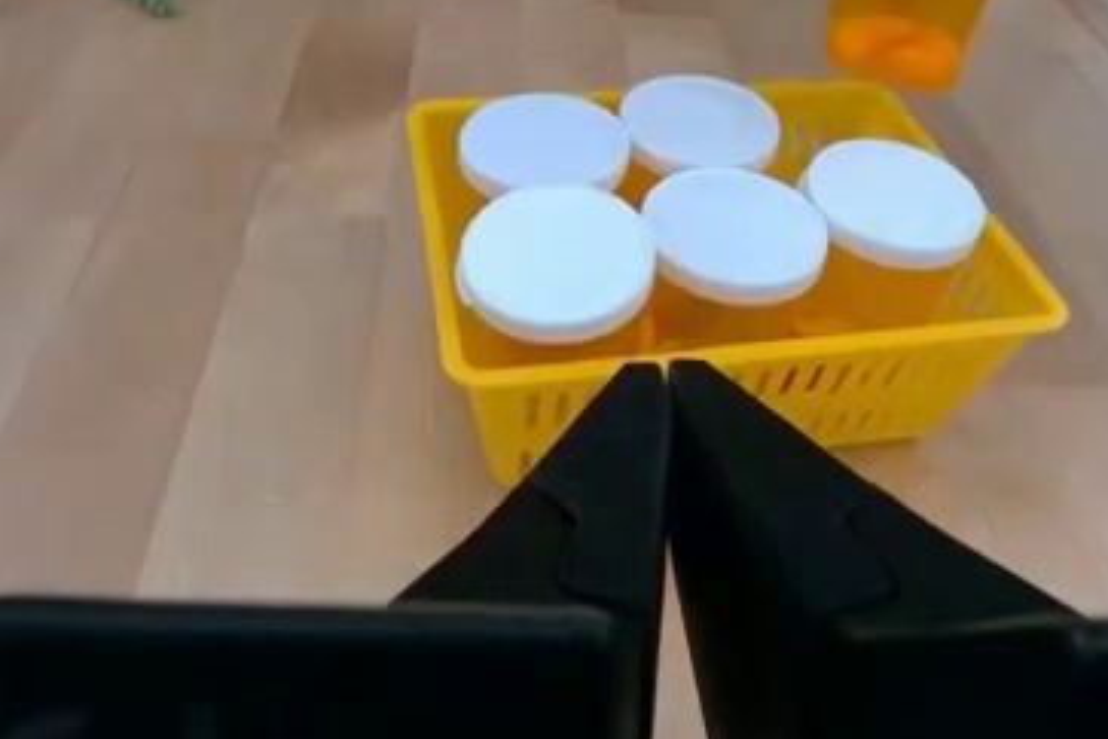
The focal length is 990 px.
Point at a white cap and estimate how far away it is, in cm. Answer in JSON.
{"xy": [905, 209], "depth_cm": 24.8}
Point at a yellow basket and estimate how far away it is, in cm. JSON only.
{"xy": [871, 389], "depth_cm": 24.6}
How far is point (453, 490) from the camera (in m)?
0.256
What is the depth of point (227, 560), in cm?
23.1
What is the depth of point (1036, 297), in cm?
24.5
